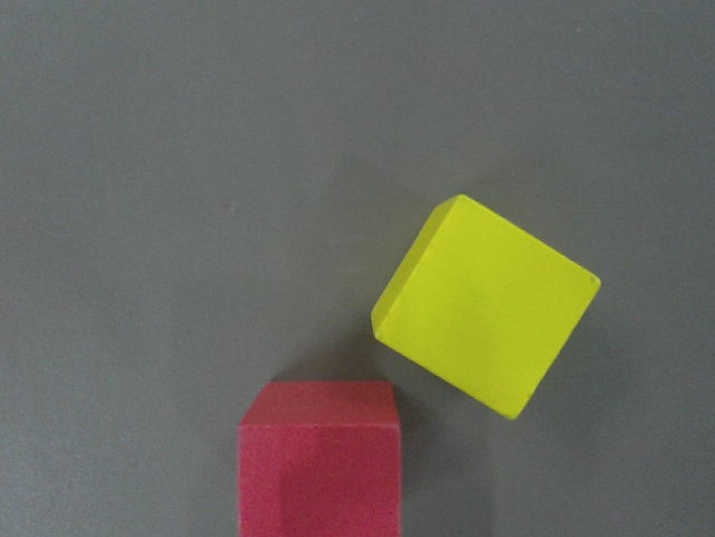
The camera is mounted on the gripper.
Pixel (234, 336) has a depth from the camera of 8.1 inches.
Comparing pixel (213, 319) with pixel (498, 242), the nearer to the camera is pixel (498, 242).
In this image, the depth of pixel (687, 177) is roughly 7.9 inches.
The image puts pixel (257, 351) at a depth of 8.1 inches.
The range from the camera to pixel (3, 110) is 7.9 inches.
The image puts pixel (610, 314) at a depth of 8.1 inches.
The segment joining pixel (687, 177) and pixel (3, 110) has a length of 10.5 inches.
